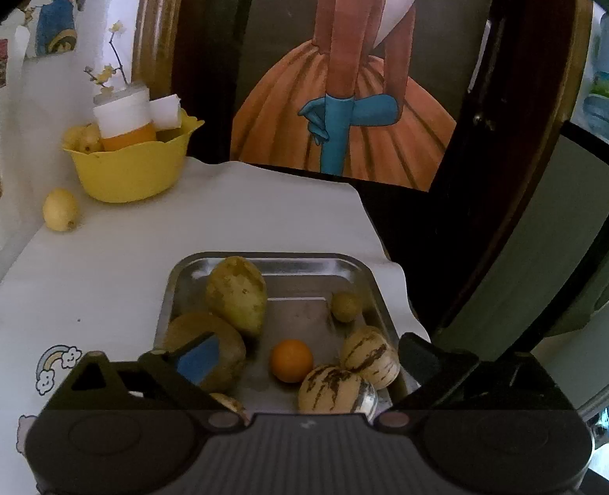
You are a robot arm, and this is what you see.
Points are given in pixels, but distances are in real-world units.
The direct distance between the spot at pixel <416, 26> and the spot at pixel <110, 88> works out to 67 centimeters.
The depth at the spot at pixel <79, 242> is 28 centimeters.
From the camera, the spot at pixel <126, 163> is more distant than the spot at pixel <148, 292> by 4 centimeters.
The spot at pixel <415, 97> sits 65 centimeters from the camera.
The spot at pixel <174, 114> sits 37 centimeters from the camera.
